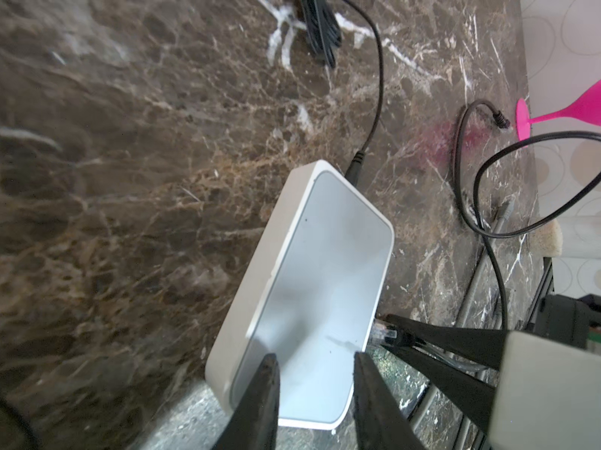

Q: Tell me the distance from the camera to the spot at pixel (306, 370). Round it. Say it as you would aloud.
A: eleven centimetres
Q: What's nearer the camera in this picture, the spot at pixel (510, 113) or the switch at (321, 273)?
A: the switch at (321, 273)
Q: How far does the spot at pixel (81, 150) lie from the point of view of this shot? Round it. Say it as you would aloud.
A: nine centimetres
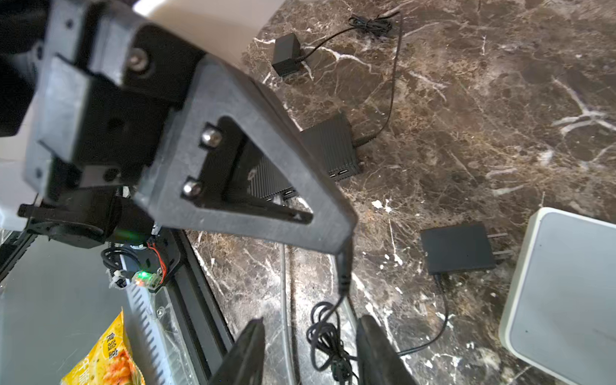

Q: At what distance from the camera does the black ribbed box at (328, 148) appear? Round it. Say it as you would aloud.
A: twenty-eight centimetres
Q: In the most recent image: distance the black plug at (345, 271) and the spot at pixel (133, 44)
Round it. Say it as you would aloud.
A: ten centimetres
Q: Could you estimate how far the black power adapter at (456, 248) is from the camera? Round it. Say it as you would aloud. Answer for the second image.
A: twenty centimetres
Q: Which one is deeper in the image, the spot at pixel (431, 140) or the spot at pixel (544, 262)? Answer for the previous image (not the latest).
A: the spot at pixel (544, 262)
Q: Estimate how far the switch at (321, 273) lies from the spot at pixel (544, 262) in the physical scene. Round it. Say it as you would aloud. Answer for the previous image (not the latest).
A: sixty-five centimetres
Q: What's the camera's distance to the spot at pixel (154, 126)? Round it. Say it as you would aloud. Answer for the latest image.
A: nine centimetres
